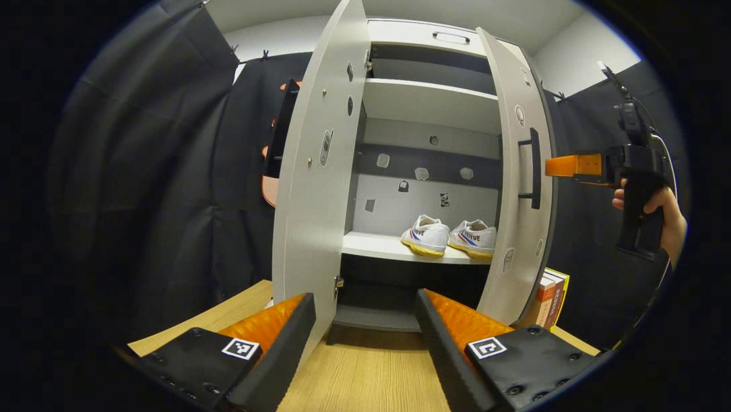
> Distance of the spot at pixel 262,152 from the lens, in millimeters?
Roughly 907 mm from the viewpoint.
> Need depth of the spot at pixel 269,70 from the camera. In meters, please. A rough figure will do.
The depth is 0.88 m.
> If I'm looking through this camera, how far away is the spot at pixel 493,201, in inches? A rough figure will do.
Maybe 27 in.
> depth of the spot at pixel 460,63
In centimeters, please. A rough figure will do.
About 48 cm.
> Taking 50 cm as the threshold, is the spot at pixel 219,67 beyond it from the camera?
yes
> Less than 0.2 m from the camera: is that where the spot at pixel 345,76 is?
no
